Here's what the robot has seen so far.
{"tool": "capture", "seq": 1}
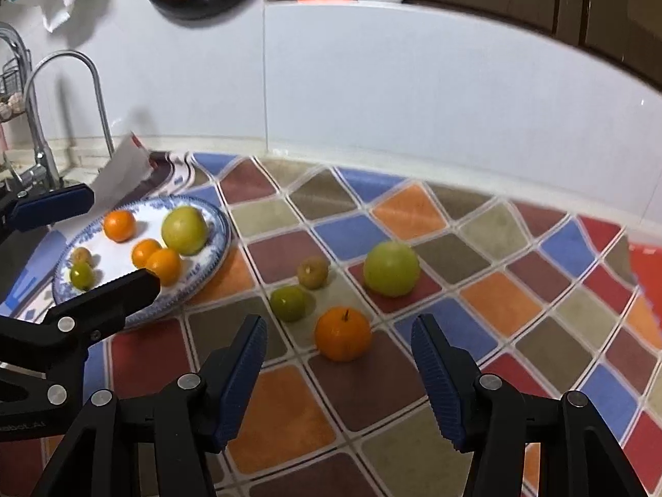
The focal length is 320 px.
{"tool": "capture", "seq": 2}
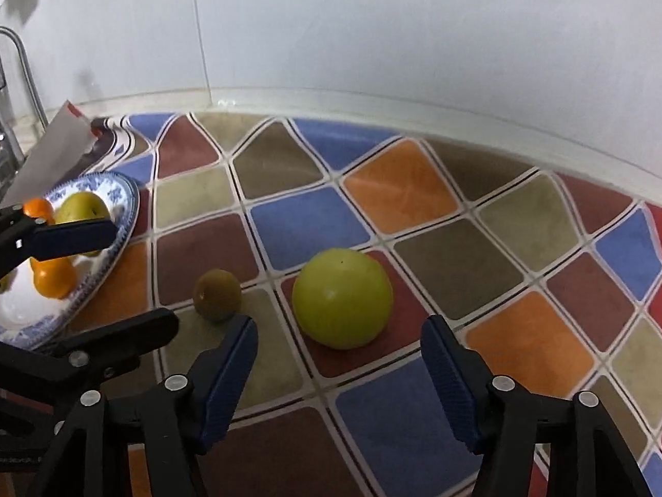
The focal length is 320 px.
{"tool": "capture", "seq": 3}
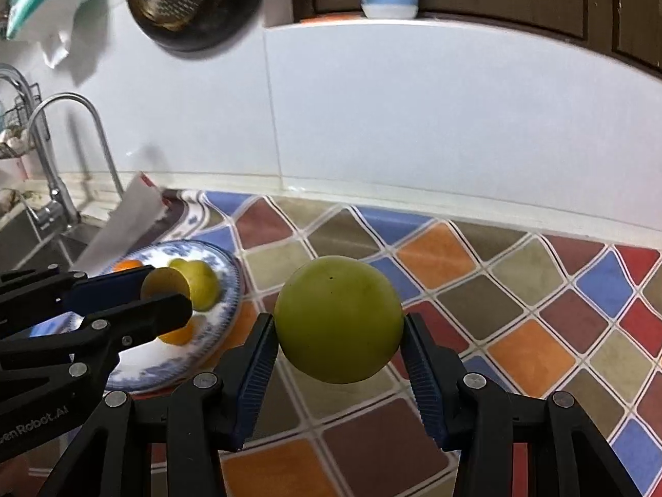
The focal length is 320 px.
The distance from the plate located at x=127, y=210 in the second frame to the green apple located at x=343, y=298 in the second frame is 20.1 cm.
